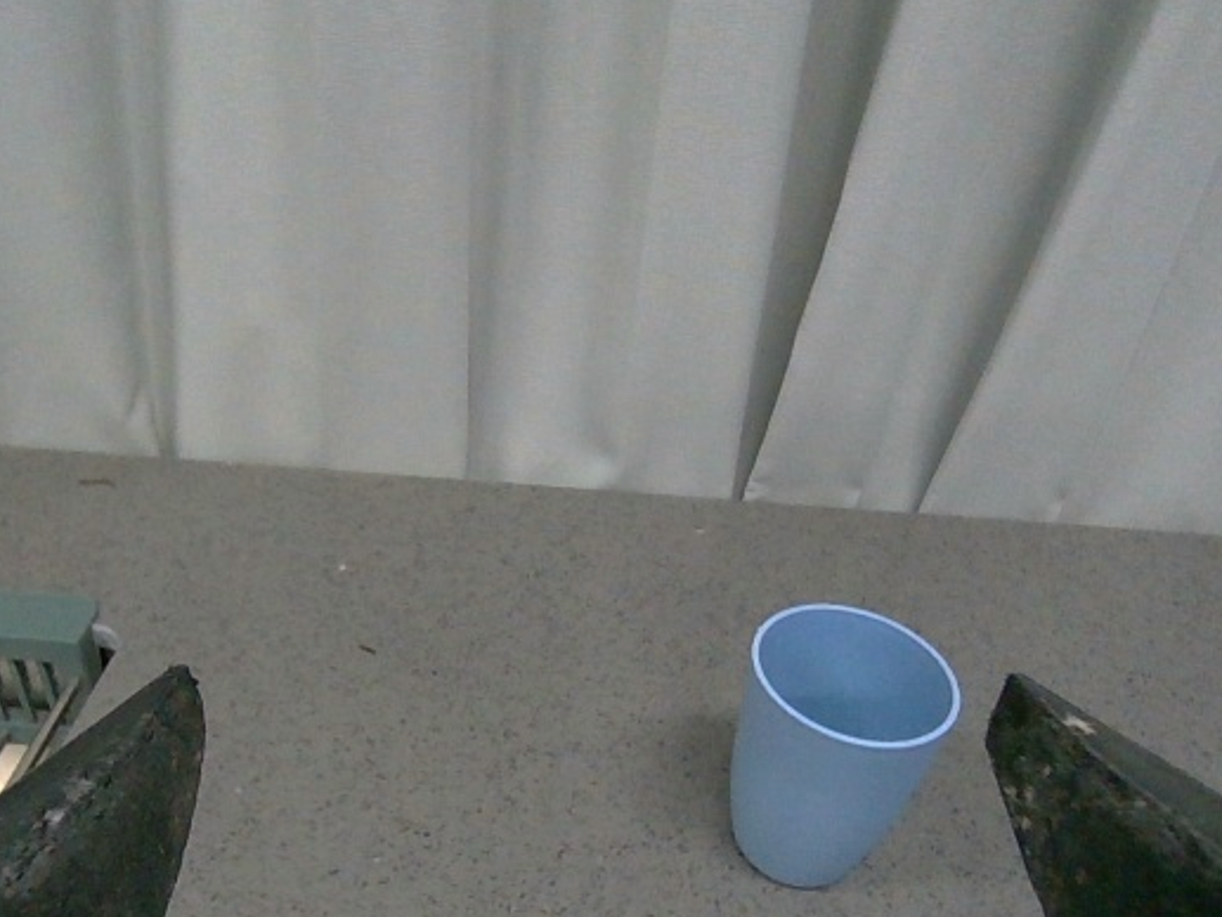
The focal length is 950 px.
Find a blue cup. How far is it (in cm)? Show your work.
Pixel: (852, 698)
Edges: (818, 885), (867, 613)
Apparent size = √((867 - 818)² + (885 - 613)²) = 276 px
Real size ≈ 11.6 cm
Distance from the camera = focal length × real size / apparent size = 950 × 11.6 / 276 = 39.9 cm
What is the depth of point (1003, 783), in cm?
9.8
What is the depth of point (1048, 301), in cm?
56.4
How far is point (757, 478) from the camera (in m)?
0.661
